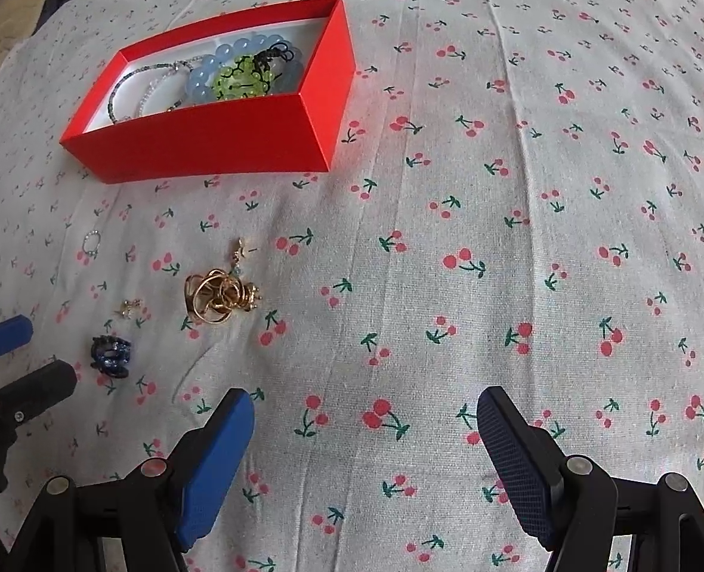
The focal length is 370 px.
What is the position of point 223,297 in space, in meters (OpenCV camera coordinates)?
(-0.061, 0.005, 0.166)

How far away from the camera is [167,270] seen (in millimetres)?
183

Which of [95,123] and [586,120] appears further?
[95,123]

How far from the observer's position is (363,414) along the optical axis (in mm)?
139

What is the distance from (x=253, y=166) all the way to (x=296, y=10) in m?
0.101

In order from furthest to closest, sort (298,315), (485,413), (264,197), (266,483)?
(264,197)
(298,315)
(266,483)
(485,413)

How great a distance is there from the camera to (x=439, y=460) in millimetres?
128

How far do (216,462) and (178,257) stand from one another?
0.441 ft

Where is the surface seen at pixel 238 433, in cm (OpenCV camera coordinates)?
(-3.3, 4.2, 9.6)

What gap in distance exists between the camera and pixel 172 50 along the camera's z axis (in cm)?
19.6

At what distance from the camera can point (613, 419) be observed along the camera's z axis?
12.1 cm

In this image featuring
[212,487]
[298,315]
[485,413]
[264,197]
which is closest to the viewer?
[212,487]

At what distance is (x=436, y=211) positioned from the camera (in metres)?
0.166

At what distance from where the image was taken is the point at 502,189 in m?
0.164

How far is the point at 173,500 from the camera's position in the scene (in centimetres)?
6.3

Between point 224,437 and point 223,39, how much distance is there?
22.8 centimetres

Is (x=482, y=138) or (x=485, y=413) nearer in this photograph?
(x=485, y=413)

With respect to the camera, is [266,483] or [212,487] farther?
[266,483]

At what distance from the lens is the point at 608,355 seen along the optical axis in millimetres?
133

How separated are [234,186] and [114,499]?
0.546ft

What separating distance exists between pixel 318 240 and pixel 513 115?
0.130 meters

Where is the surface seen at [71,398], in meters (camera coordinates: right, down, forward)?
(-0.168, 0.065, 0.165)

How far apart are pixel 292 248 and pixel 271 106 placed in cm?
6.6
